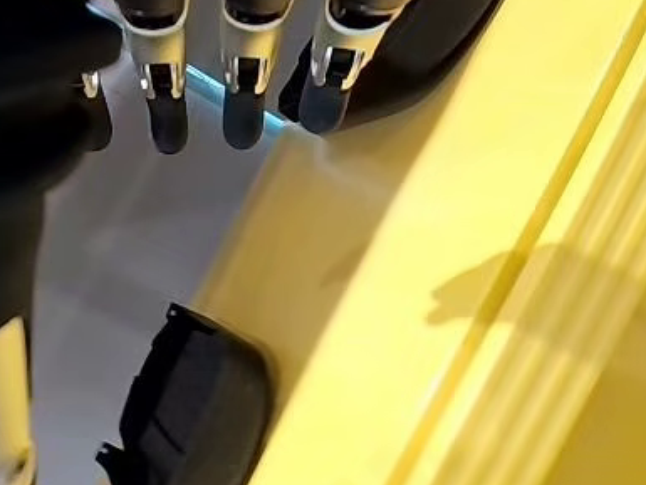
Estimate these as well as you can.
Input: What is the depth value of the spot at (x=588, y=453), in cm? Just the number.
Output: 23.3
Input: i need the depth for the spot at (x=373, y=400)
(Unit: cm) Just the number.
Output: 24.9
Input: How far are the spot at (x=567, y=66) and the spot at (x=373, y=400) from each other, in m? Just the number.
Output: 0.166
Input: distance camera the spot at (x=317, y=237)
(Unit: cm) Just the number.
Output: 41.2
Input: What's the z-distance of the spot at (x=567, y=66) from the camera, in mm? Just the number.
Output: 249
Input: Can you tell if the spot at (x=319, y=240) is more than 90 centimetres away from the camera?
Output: No.
